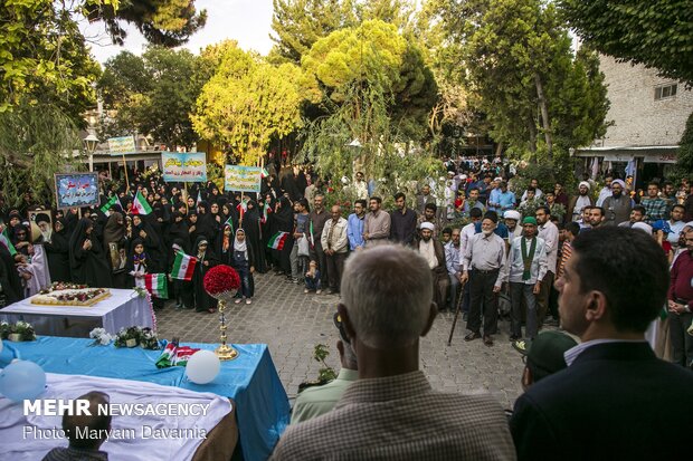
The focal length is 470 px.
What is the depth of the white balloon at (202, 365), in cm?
403.5
